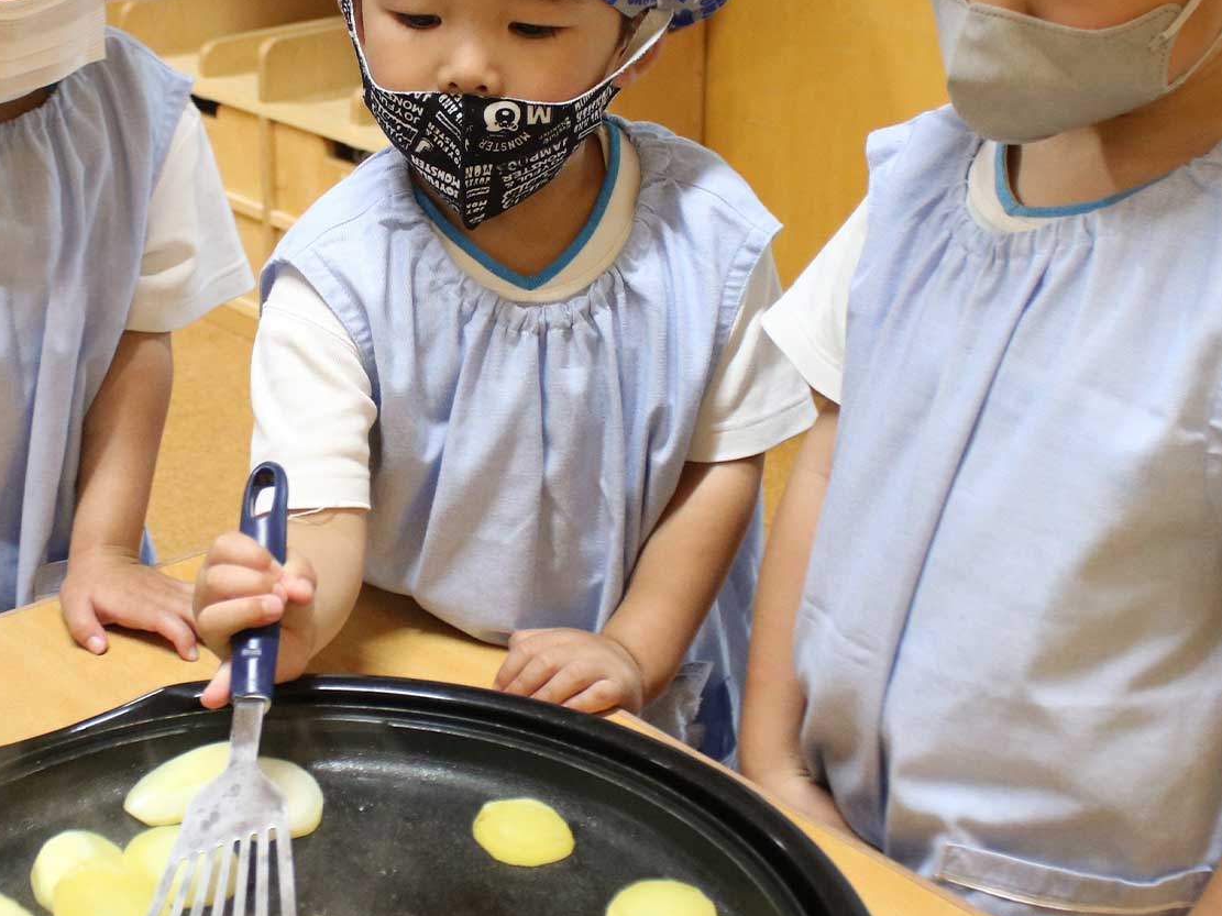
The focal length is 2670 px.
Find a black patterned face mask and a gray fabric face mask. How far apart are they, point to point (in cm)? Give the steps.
Black patterned face mask: pixel (484, 135), depth ≈ 122.5 cm
Gray fabric face mask: pixel (1065, 62), depth ≈ 105.6 cm
Difference in the image plane ≈ 23.5 cm
Depth difference = 122.5 - 105.6 = 16.9 cm
Straight-line distance = sqrt(difference in the image plane^2 + depth difference^2) = sqrt(23.5^2 + 16.9^2) = 28.9 cm
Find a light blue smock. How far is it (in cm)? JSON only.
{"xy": [1063, 520], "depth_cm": 108.8}
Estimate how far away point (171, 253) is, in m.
1.425
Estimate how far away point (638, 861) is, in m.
1.006
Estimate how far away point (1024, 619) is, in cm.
110.5
